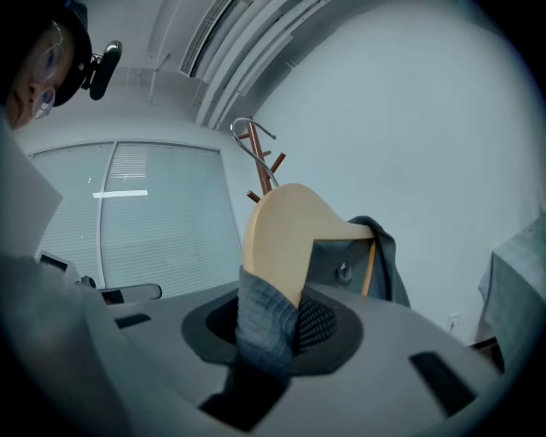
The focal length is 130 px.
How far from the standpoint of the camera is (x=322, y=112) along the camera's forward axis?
0.638 m

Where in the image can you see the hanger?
(286, 230)

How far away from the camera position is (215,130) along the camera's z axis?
115.9 cm

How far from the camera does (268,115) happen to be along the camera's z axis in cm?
94.5

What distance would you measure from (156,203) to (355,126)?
1.306m

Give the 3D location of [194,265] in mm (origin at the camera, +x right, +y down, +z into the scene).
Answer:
(-542, 326, 767)

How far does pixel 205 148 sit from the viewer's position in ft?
3.417

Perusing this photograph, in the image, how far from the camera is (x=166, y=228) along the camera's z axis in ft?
2.327

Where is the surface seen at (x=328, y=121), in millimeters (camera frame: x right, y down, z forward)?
(318, -569, 633)

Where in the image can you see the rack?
[264, 182]

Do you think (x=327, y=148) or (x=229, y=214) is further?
(x=229, y=214)

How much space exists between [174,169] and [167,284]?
0.835 meters

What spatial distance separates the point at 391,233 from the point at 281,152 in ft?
2.908

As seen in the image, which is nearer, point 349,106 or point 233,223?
point 349,106

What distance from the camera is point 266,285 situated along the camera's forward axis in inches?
2.81

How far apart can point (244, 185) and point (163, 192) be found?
2.287ft

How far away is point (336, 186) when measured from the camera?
0.686 metres

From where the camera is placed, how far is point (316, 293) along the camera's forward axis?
0.077 meters

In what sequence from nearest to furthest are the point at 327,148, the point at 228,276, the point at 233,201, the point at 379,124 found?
the point at 379,124 → the point at 327,148 → the point at 228,276 → the point at 233,201
